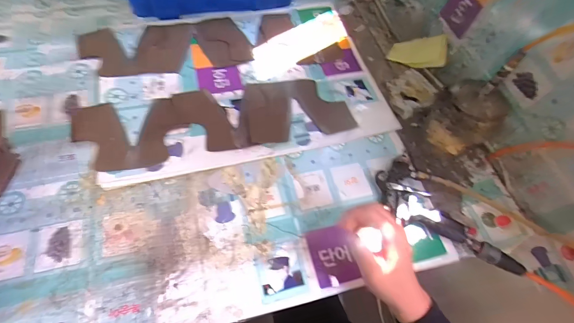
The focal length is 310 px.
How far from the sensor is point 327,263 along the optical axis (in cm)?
45.6

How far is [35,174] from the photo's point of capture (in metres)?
0.490

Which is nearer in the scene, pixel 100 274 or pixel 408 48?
pixel 100 274

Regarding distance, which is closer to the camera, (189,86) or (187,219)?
(187,219)

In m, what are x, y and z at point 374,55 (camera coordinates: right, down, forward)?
(0.194, -0.236, 0.690)

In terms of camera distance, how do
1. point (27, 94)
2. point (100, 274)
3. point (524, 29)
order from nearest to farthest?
point (100, 274) → point (524, 29) → point (27, 94)

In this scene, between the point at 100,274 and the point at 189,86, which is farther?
the point at 189,86

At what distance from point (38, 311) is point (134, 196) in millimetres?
182

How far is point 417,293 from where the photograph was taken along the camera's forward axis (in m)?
0.373

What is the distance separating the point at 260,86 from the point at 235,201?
0.240 meters

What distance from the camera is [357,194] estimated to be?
1.675 ft

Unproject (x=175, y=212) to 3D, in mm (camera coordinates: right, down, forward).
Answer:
(-172, 79, 474)

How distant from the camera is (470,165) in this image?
0.538 meters

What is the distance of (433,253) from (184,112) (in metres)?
0.483

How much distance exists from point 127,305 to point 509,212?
1.911 ft

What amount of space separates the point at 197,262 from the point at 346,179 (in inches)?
10.68

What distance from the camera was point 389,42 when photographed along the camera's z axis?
27.28 inches

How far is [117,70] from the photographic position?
23.48 inches

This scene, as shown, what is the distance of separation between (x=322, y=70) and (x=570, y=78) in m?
0.390

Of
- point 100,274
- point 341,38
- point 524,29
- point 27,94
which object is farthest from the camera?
point 341,38

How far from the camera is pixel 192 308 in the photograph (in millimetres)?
413

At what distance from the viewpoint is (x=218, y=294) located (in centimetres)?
42.3

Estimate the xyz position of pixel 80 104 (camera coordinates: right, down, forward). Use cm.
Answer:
(-37.1, -10.3, 55.5)
